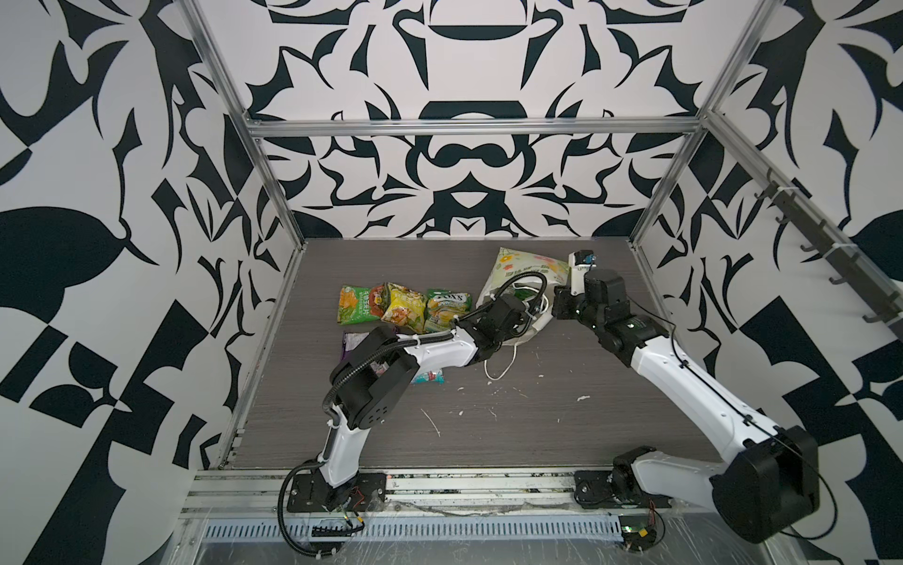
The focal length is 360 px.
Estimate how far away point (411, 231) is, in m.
1.260
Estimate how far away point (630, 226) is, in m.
1.250
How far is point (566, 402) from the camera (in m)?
0.878
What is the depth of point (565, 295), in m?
0.732
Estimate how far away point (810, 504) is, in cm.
42.0
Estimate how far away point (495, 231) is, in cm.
126.4
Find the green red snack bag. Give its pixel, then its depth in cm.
(358, 304), 102.4 cm
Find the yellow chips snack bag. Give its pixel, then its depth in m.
(406, 307), 0.978 m
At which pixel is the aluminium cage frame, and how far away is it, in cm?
(753, 163), 76.6 cm
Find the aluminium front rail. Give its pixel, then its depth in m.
(685, 493), 0.536 m
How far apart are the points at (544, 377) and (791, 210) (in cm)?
61.0
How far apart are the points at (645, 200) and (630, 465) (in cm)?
83.4
